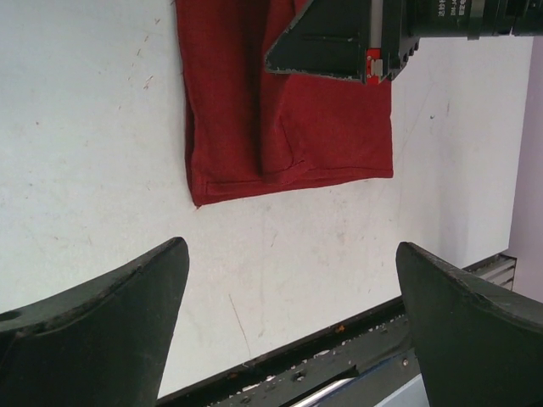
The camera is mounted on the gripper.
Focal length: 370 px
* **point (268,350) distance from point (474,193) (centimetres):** 46
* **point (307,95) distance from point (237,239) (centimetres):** 15
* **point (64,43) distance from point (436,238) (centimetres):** 52
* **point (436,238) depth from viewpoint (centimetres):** 55
